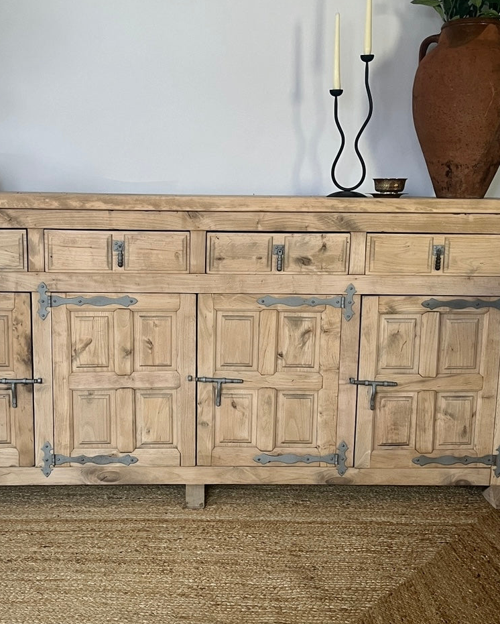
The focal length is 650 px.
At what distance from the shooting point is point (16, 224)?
1.73 m

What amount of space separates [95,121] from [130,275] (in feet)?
2.33

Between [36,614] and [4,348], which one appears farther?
[4,348]

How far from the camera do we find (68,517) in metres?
1.85

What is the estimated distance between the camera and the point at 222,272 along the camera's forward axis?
1.81 m

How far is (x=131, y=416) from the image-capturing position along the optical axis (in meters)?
1.85

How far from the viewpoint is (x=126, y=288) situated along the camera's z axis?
70.6 inches

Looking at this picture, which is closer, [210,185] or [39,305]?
[39,305]

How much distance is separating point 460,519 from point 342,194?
1015 mm

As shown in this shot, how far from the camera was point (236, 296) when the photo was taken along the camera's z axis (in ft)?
6.00

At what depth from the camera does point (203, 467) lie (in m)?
1.90

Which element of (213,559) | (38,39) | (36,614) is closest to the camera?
(36,614)

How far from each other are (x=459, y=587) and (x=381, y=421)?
0.49 m

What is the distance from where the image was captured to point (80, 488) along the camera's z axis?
6.71 ft

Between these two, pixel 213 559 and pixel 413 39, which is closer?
pixel 213 559

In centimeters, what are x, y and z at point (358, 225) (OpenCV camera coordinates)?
(30, -24, 184)

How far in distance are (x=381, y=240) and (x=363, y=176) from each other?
36cm

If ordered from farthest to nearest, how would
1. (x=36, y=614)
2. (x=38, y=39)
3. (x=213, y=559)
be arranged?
(x=38, y=39) > (x=213, y=559) > (x=36, y=614)

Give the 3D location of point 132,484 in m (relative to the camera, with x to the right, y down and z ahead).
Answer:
(-0.37, 0.54, 2.03)

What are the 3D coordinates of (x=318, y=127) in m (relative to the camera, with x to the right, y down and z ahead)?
(0.24, -0.64, 2.28)

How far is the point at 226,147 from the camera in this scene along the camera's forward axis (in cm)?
226

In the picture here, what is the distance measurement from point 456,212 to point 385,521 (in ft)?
2.94

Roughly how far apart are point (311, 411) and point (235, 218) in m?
0.60
